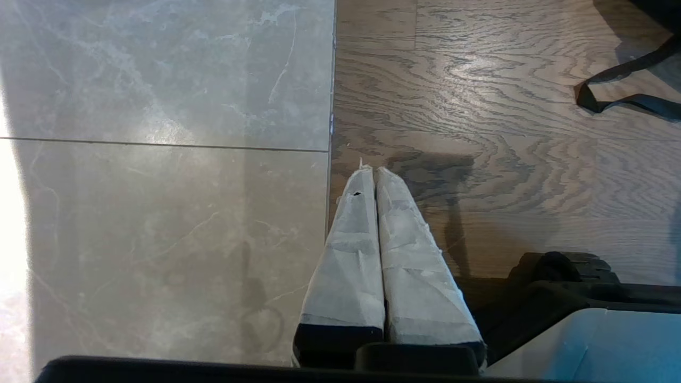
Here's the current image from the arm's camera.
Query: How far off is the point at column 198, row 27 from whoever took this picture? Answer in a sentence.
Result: It's roughly 21.6 in from the lens.
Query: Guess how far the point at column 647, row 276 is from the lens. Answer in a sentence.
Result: It's about 22.6 in away.
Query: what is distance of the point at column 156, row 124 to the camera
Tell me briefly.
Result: Maybe 22.1 in.
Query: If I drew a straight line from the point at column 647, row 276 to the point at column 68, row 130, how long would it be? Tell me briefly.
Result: approx 39.7 in
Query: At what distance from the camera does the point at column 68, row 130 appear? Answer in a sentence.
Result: That's 22.5 in.
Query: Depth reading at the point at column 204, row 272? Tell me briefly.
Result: Roughly 23.1 in from the viewpoint.
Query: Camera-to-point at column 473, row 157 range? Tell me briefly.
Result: Roughly 22.0 in from the viewpoint.
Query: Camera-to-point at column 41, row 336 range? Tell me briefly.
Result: Roughly 24.6 in.
